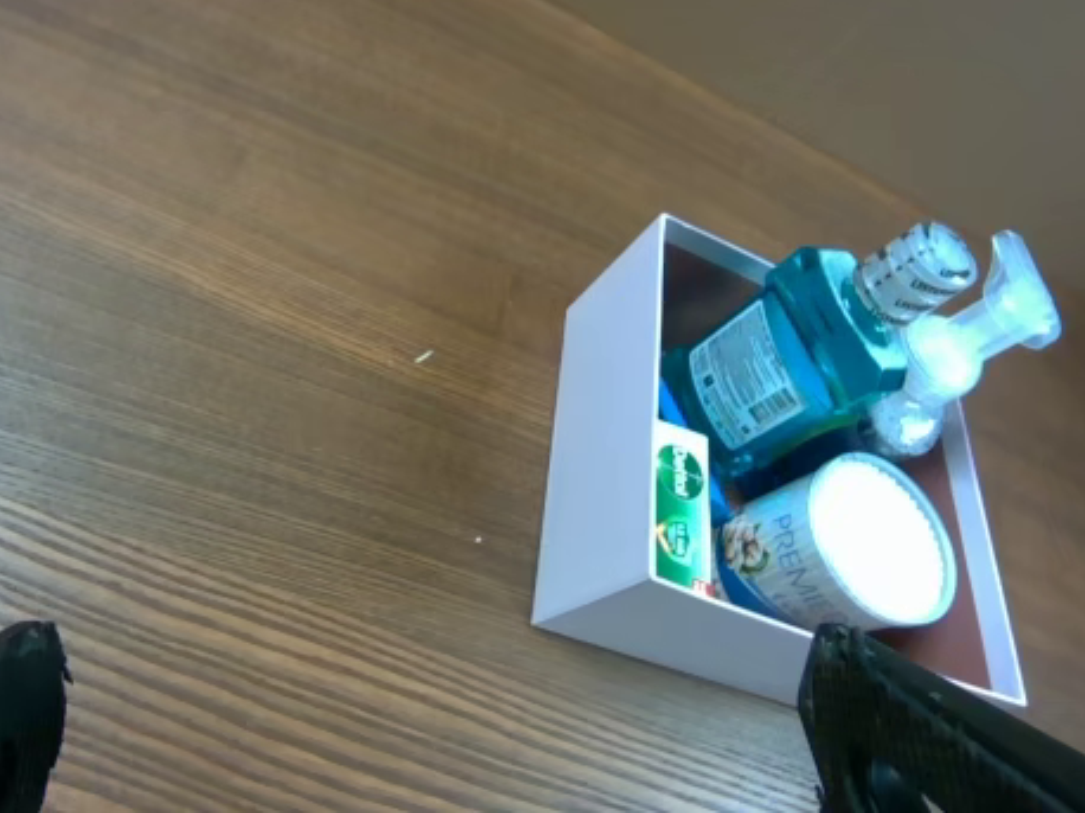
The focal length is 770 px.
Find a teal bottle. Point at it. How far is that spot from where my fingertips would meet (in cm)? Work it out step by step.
Where the fingertips would meet: pixel (429, 661), depth ≈ 9.5 cm
Teal bottle: pixel (780, 378), depth ≈ 35.6 cm
Ahead = object depth - fingertip depth = 35.6 - 9.5 = 26.1 cm
Right of the fingertips ≈ 16.1 cm
Down from the fingertips ≈ -3.9 cm
Straight-line distance = √(ahead² + right² + down²) = √(26.1² + 16.1² + (-3.9)²) = 30.9 cm
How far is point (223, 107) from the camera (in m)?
0.425
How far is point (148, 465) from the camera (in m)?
0.320
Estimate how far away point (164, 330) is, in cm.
35.1
